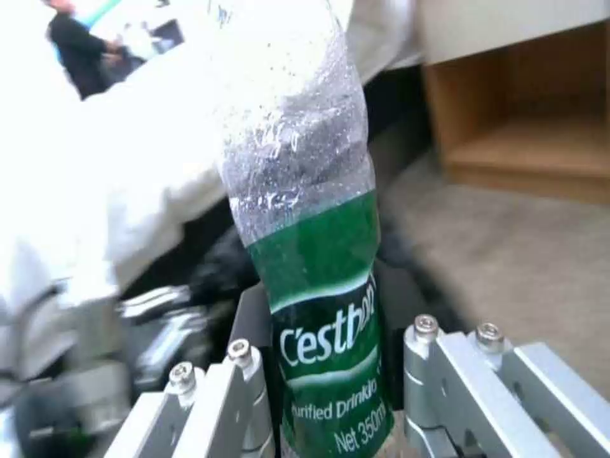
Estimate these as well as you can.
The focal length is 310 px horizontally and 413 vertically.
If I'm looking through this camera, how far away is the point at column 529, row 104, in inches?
34.2 in
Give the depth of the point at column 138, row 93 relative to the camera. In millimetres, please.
560 mm
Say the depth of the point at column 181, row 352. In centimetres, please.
24.8 cm
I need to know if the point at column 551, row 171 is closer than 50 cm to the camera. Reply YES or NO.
NO
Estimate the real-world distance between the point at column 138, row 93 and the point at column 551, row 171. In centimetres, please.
82.9 cm
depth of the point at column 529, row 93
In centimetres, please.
88.7 cm
